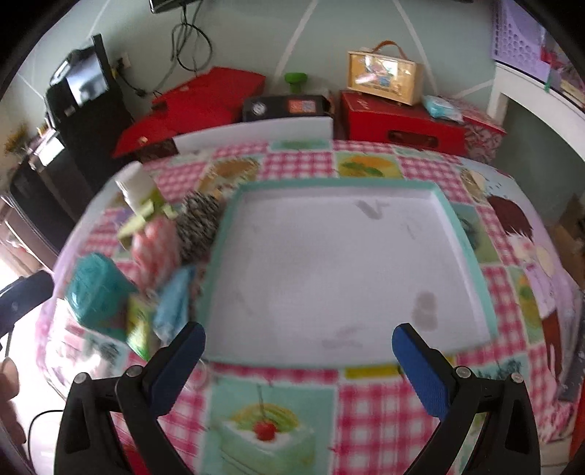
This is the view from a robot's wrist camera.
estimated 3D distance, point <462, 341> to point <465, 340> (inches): 0.2
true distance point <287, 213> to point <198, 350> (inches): 8.9
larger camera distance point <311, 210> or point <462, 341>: point <311, 210>
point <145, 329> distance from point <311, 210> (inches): 9.6
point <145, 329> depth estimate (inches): 6.9
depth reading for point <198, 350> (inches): 3.7
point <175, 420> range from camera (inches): 6.1
